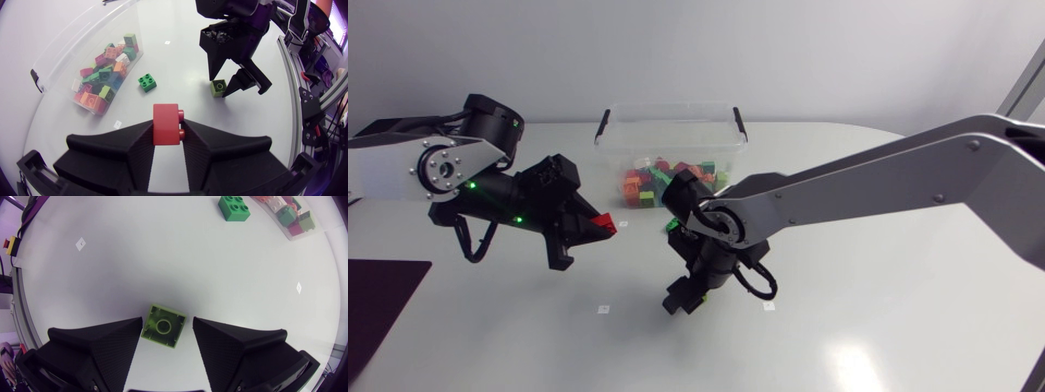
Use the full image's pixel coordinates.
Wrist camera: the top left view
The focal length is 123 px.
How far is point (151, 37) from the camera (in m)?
0.405
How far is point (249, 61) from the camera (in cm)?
17.1
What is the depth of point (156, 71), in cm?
31.6
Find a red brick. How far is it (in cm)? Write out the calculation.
Position in the image: (165, 121)
Endpoints: (168, 103), (168, 145)
Span in the image = 145 - 103 = 42 px
True span: about 3.3 cm
Distance from the camera = focal length * true span / span in the image = 123 * 3.3 / 42 = 9.7 cm
